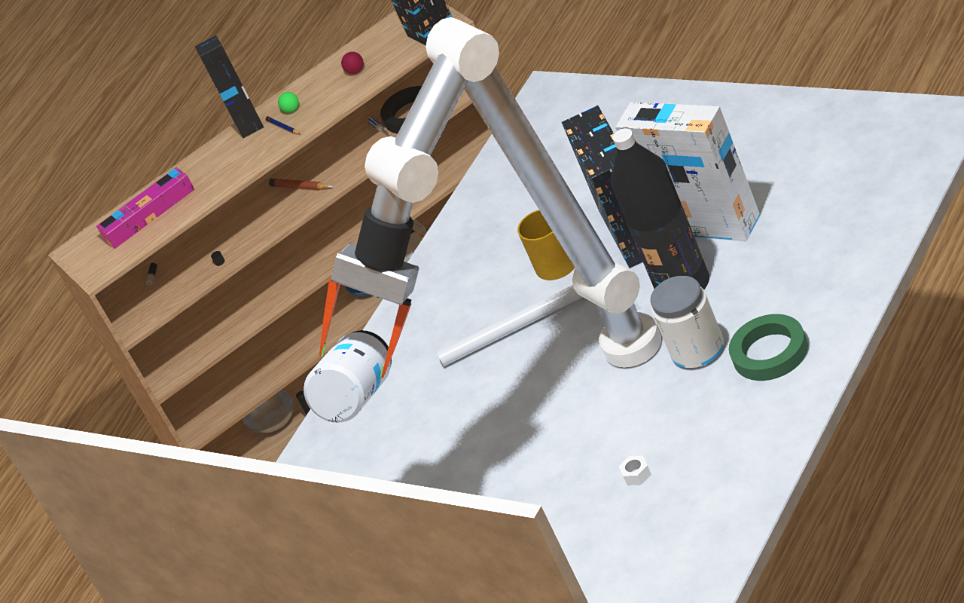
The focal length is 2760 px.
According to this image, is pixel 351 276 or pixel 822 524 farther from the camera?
pixel 822 524

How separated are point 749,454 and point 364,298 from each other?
1.646 meters

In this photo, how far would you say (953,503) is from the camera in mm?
4993

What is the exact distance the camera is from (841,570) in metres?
4.968

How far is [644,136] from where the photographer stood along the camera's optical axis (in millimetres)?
4251

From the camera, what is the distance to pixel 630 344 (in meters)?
4.191

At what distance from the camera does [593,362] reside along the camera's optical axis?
424.5cm

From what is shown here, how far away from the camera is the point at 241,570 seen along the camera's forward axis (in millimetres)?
3766

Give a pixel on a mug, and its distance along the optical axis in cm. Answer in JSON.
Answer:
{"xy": [544, 248], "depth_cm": 437.1}

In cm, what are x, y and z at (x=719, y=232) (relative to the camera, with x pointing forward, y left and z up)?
(433.8, -37.3, 10.8)

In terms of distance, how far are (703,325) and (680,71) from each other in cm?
215.4

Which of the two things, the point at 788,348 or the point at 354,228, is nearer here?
the point at 788,348

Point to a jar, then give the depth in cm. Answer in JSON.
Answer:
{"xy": [346, 376], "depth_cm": 381.9}

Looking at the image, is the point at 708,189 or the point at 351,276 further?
the point at 708,189

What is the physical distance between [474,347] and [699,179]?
0.440m

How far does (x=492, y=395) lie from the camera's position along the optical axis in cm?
426.9

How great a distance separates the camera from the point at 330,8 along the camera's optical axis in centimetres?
685.8

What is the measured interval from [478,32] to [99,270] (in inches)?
60.37

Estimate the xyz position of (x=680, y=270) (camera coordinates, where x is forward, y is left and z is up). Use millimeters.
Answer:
(4232, -304, 48)
